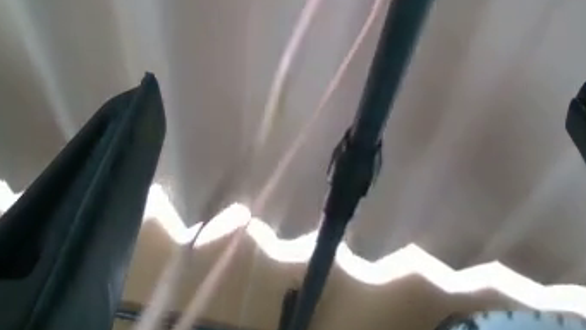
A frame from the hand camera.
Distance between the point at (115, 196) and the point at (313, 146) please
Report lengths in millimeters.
roughly 797 mm
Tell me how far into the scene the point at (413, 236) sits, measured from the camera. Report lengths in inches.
roughly 45.8 in
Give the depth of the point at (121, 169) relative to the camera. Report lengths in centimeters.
roughly 19.2 cm
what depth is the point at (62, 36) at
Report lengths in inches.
roughly 31.4 in
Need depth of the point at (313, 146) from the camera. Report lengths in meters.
roughly 0.975 m
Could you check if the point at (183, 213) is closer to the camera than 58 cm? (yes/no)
no
